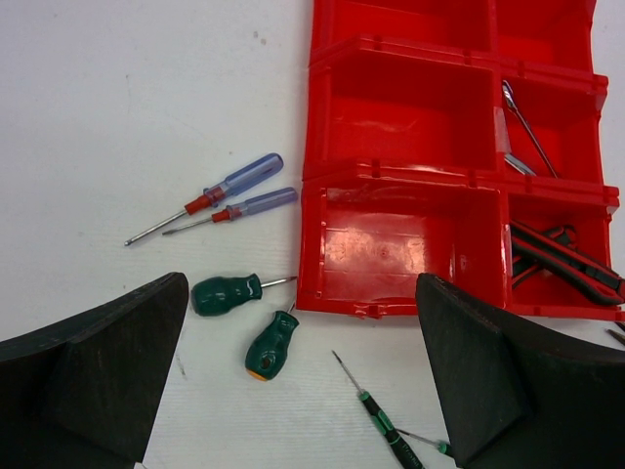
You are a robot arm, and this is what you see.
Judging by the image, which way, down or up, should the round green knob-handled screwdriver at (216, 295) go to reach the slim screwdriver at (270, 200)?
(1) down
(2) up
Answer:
(2) up
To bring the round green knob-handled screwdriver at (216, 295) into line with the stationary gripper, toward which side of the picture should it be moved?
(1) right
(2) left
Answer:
(1) right
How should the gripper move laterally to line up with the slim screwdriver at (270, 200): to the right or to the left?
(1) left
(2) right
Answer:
(1) left
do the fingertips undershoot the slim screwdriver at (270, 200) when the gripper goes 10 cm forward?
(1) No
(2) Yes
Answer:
(2) Yes
